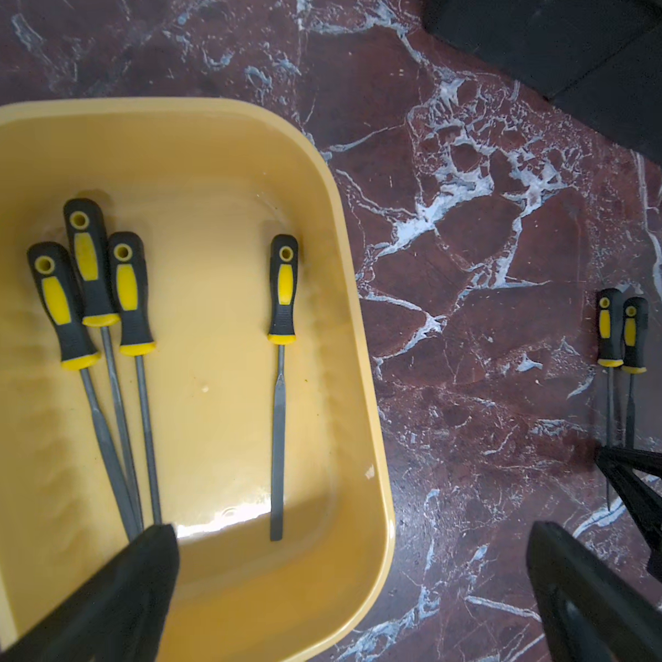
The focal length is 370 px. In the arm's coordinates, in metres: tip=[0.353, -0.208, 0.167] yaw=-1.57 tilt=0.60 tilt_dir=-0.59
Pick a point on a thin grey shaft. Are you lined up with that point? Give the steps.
Thin grey shaft: at (103, 434)
Going straight down, the gripper lands at: (269, 419)
Offset right in the image ≈ -0.088 m
Offset up in the image ≈ -0.001 m
Image right, in the arm's axes = (cos(yaw), sin(yaw)) = (cos(-1.57), sin(-1.57)) = (0.001, -1.000)
Image up, in the arm's axes = (-sin(yaw), cos(yaw)) = (1.000, 0.001)
Move = offset right * image right + offset up * image up = -0.088 * (0.001, -1.000) + (-0.001) * (1.000, 0.001) = (-0.001, 0.088) m
New position = tip + move = (0.353, -0.208) + (-0.001, 0.088) = (0.352, -0.120) m
Distance to move = sqrt((-0.001)^2 + 0.088^2) = 0.088 m
Lined up (within 0.02 m)? 0.088 >= 0.02, so no
